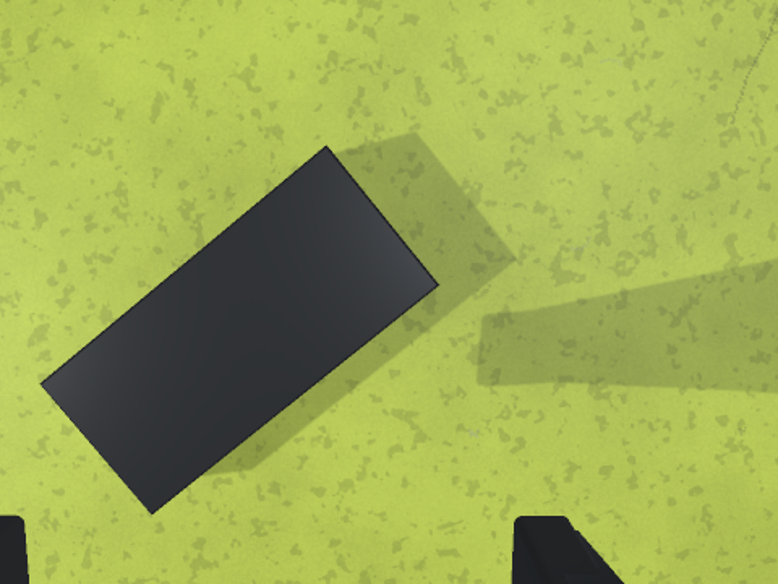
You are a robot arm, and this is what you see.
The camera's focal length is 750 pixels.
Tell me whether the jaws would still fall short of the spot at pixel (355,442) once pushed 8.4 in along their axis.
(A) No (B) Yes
(A)
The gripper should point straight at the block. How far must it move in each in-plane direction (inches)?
left by 0.5 in, up by 0.7 in
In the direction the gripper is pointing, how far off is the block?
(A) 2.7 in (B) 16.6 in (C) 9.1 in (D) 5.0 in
(A)
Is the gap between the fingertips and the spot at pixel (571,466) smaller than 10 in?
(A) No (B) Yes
(B)
